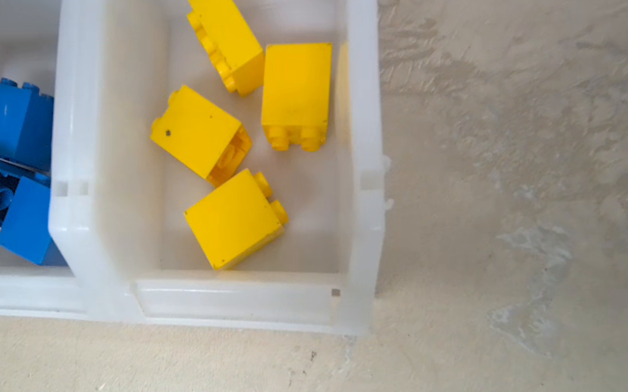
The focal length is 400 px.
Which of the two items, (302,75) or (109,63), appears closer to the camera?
(109,63)

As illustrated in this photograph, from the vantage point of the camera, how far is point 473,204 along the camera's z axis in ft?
0.737

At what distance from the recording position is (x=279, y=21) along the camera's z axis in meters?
0.239

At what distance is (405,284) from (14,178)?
219 millimetres

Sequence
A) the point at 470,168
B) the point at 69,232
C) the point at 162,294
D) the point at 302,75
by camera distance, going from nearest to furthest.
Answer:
the point at 69,232 < the point at 162,294 < the point at 302,75 < the point at 470,168

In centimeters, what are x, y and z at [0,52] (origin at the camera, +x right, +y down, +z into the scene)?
(-20.8, -9.1, 23.5)

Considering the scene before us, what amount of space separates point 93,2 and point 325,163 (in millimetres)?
133

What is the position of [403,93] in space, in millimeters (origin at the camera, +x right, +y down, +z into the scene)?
(44, -50, 234)

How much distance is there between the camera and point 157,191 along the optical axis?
21.0 centimetres

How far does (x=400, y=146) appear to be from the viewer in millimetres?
229

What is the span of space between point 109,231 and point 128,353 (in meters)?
0.092

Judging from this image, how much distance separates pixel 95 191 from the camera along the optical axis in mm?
148

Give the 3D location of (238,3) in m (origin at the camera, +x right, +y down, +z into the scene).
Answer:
(-0.045, -0.103, 0.232)

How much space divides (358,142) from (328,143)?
3.09 inches

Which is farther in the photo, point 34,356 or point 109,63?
point 34,356

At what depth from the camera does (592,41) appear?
237mm

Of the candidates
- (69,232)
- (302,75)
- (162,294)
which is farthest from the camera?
(302,75)

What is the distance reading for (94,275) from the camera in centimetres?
16.1

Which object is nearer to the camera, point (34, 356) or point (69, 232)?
point (69, 232)

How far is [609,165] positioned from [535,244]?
0.048 metres

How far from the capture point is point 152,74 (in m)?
0.208

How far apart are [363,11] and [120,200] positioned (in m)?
0.122

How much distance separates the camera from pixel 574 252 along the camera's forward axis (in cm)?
22.1
